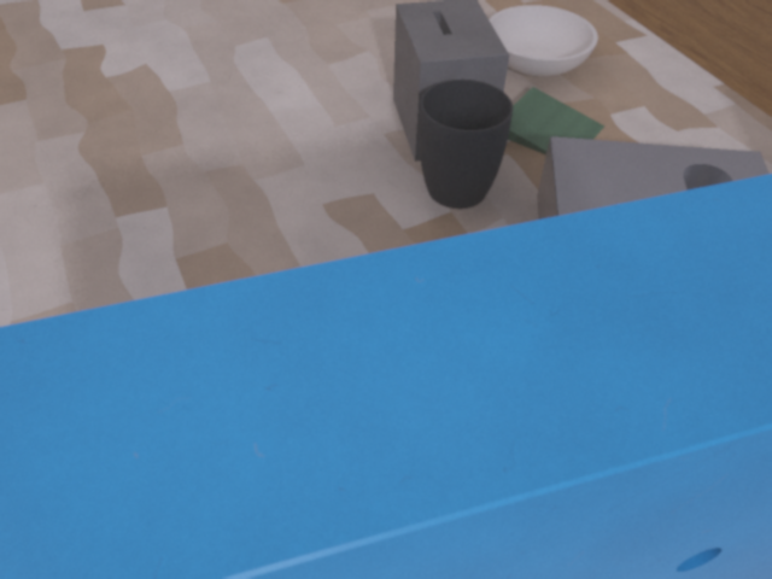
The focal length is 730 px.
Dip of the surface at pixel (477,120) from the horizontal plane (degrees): 86
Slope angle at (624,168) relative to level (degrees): 0
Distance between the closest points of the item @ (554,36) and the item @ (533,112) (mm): 14
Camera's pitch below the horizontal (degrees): 47
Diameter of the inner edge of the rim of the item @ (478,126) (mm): 49
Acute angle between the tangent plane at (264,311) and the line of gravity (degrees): 90
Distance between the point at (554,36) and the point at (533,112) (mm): 106
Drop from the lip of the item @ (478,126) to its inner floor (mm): 58
